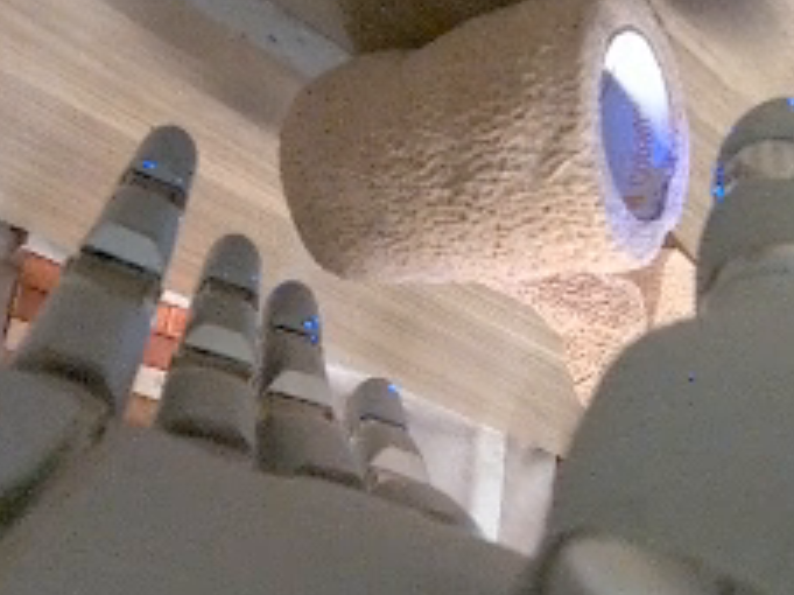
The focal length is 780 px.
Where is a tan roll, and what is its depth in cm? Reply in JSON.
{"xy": [466, 162], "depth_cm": 14.3}
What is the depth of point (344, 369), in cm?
50.0
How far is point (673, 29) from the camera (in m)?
0.158
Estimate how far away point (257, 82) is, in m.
0.216
